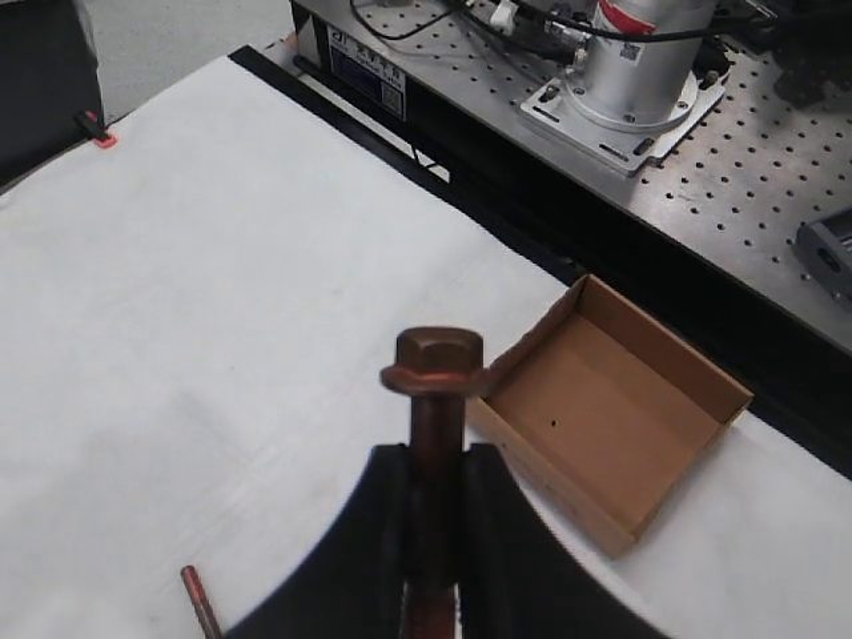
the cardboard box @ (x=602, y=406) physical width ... 6.1 in.
